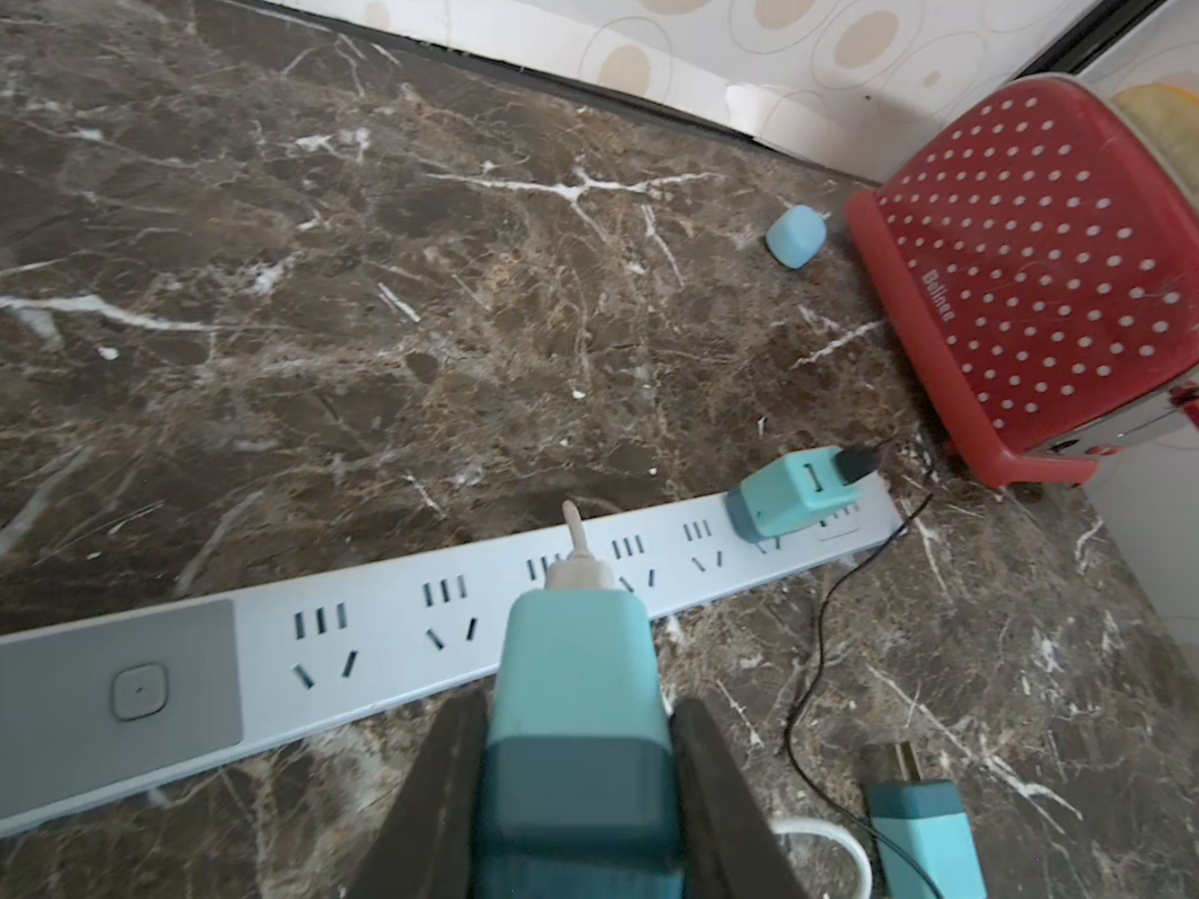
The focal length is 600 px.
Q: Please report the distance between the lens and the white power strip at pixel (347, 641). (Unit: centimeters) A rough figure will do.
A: 19 cm
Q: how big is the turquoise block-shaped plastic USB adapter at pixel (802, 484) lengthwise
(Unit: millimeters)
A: 69 mm
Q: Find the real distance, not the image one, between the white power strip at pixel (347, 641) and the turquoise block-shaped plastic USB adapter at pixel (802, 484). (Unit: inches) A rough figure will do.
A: 7 in
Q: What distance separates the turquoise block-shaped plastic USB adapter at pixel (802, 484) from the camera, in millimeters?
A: 262 mm
